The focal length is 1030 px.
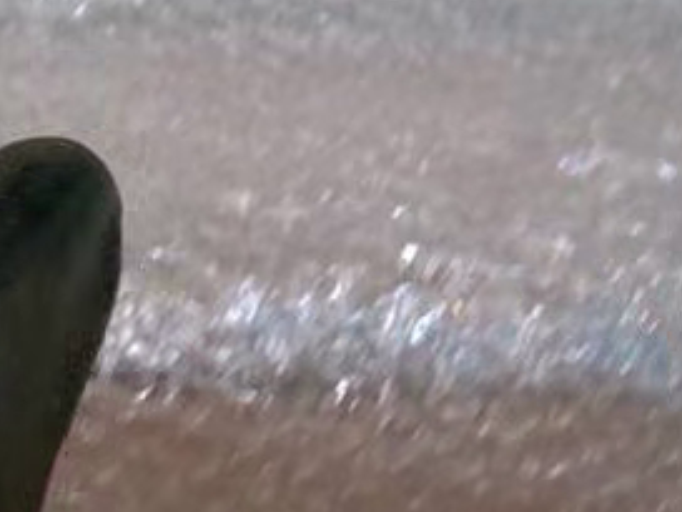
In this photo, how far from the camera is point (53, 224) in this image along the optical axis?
0.09 meters

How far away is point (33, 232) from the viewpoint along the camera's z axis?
0.09 m

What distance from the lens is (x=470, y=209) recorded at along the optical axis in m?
0.20

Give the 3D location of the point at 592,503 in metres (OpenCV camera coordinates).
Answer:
(0.049, 0.048, 0.201)

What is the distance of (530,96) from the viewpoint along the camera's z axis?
0.782 feet

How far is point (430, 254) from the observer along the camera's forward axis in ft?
0.64

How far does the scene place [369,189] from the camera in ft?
0.69

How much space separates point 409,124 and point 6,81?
3.96 inches

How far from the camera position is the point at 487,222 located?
200 mm

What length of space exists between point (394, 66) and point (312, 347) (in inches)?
3.58

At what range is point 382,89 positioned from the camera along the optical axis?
242 millimetres

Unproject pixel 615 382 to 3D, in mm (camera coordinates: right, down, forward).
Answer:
(50, 22, 185)

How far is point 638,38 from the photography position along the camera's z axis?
0.26 metres

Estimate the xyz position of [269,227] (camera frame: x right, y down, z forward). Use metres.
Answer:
(-0.015, -0.006, 0.203)
